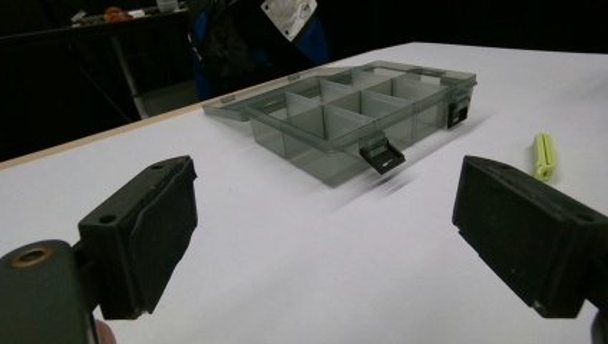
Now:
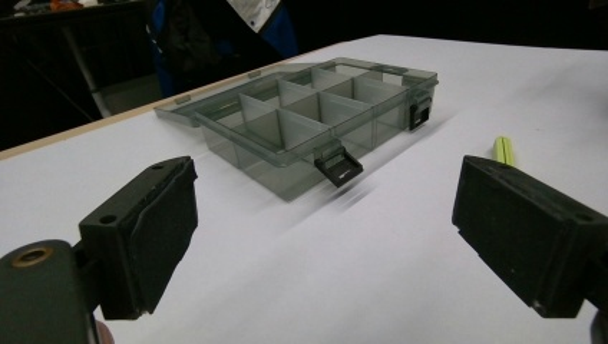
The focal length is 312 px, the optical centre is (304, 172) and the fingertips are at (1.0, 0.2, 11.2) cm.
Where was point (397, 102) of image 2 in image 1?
[437, 100]
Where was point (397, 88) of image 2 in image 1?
[437, 87]
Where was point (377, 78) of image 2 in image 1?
[416, 79]
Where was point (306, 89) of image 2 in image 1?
[348, 88]
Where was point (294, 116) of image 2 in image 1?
[339, 111]
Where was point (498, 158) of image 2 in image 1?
[539, 154]
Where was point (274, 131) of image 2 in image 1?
[318, 124]
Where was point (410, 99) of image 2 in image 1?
[449, 98]
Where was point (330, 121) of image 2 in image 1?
[374, 114]
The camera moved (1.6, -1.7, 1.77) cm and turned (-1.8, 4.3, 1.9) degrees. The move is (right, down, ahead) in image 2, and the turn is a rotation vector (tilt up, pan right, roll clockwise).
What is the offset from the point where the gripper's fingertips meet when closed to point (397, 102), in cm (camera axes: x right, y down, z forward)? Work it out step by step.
Match in image 1: (437, 100)
Lens distortion: small
Corrected for the turn = (437, 100) rotated by (1.8, -4.3, -1.9) degrees = (409, 88)
Parallax in y = 88 - 102 = -14 px
Pixels from centre = 88 - 172 = -84 px
Depth = (focal length * move down - pixels from centre * move ahead) / parallax = (312 * (-1.7) - (-84) * 1.77) / (-14) = (-530.4 - (-148.68)) / (-14) = -381.72 / (-14) = 27.3 cm
Right of the camera = (x - centre x) * depth / focal length = (397 - 304) * 27.3 / 312 = 8.1 cm
Down from the camera = (y - centre y) * depth / focal length = (102 - 172) * 27.3 / 312 = -6.1 cm
From the fingertips = (right, down, depth) - fingertips = (8.1, -6.1, 27.3) - (1.0, 0.2, 11.2) = (7.1, -6.3, 16.1) cm
Is that point where the fingertips would close? no
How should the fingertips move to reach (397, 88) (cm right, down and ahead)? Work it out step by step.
Match in image 1: (437, 87)
Lens distortion: small
Corrected for the turn = (437, 87) rotated by (1.8, -4.3, -1.9) degrees = (408, 75)
Parallax in y = 75 - 88 = -13 px
Pixels from centre = 75 - 172 = -97 px
Depth = (focal length * move down - pixels from centre * move ahead) / parallax = (312 * (-1.7) - (-97) * 1.77) / (-13) = (-530.4 - (-171.69)) / (-13) = -358.71 / (-13) = 27.6 cm
Right of the camera = (x - centre x) * depth / focal length = (397 - 304) * 27.6 / 312 = 8.2 cm
Down from the camera = (y - centre y) * depth / focal length = (88 - 172) * 27.6 / 312 = -7.4 cm
From the fingertips = (right, down, depth) - fingertips = (8.2, -7.4, 27.6) - (1.0, 0.2, 11.2) = (7.2, -7.6, 16.4) cm
Is that point where the fingertips would close? no
